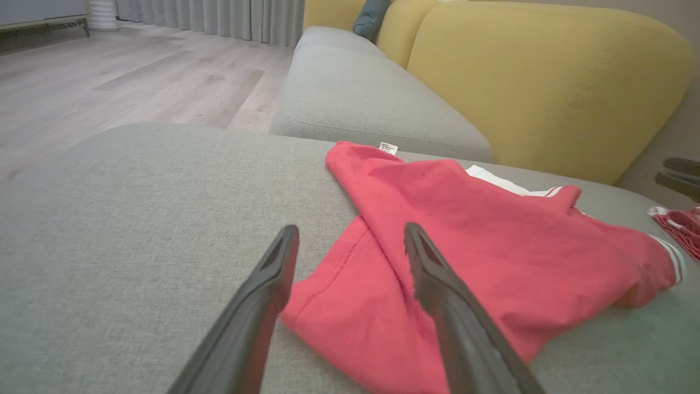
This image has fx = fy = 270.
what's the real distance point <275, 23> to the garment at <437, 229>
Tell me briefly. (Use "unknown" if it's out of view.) approx 3.761 m
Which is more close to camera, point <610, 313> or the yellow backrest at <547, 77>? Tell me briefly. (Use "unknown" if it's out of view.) Going with point <610, 313>.
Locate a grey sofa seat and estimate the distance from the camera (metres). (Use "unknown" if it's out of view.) <355, 93>, 0.689 m
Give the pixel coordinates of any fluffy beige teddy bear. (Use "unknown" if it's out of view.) unknown
